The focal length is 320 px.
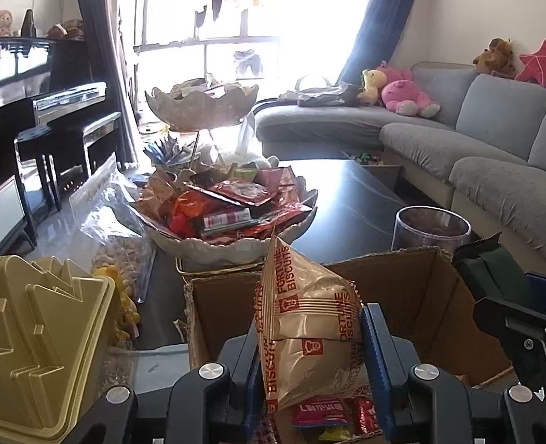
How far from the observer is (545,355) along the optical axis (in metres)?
0.077

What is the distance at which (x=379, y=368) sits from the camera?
7.4 cm

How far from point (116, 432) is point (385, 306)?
0.923ft

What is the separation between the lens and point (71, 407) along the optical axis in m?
0.174

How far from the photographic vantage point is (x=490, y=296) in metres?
0.127

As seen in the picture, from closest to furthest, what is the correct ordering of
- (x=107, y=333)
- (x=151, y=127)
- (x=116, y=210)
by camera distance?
(x=107, y=333)
(x=116, y=210)
(x=151, y=127)

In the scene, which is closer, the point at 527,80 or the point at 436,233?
the point at 436,233

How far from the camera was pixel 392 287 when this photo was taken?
281 millimetres

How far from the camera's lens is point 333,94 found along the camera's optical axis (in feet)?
6.789

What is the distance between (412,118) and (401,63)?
92.0cm

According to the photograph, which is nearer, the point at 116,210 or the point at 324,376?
the point at 324,376

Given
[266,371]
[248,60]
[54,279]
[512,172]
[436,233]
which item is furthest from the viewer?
[248,60]

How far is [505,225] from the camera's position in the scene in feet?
2.931

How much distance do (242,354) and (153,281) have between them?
17.36 inches

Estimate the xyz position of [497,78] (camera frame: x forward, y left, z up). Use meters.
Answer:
(1.492, -1.369, 0.931)

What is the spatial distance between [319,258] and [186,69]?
392.1 centimetres

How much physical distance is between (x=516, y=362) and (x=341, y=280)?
0.321ft

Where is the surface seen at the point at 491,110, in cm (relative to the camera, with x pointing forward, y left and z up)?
(150.4, -128.1, 69.3)

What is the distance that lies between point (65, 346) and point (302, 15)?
3775mm

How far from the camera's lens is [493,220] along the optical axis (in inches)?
37.86

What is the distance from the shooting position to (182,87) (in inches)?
18.68

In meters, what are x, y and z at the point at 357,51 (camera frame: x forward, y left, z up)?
(2.341, -0.661, 1.443)

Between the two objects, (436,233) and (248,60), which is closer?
(436,233)
